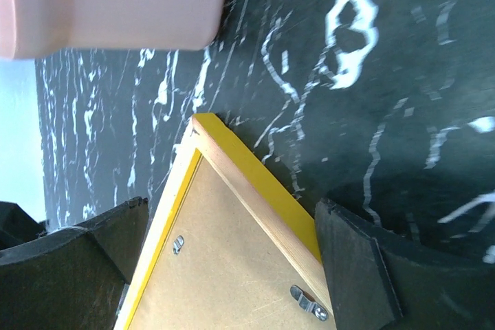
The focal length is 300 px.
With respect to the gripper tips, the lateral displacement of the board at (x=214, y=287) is 1.5 cm to the left.
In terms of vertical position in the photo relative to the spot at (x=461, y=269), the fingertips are further up.
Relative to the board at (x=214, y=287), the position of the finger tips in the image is higher.
